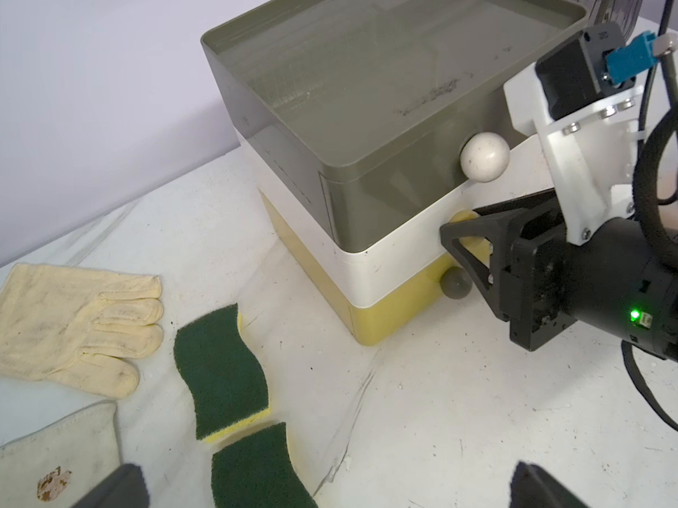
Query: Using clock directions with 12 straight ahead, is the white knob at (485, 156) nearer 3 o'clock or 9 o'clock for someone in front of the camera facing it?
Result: 9 o'clock
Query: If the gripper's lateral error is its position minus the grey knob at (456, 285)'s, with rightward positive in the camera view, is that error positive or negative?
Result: negative
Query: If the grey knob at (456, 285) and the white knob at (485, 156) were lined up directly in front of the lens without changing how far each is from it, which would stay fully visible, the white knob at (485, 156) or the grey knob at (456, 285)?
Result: the white knob
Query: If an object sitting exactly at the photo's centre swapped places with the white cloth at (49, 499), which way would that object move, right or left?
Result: left
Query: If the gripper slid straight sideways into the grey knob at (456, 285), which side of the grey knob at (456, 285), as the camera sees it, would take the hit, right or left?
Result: left
